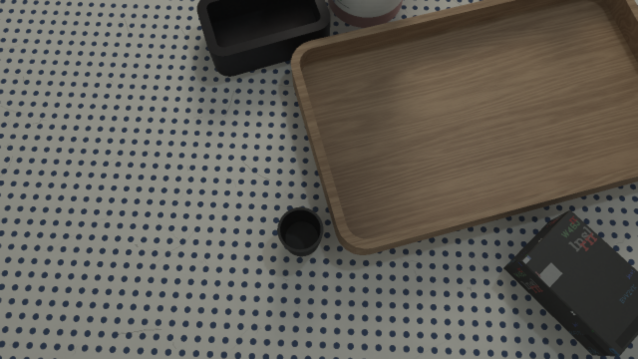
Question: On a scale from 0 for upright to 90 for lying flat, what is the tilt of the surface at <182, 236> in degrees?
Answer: 90

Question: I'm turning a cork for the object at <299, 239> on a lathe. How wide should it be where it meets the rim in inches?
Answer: 1.1

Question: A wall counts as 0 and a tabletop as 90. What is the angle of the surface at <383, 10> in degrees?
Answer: 1

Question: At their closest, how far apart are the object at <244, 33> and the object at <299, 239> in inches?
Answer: 5.3

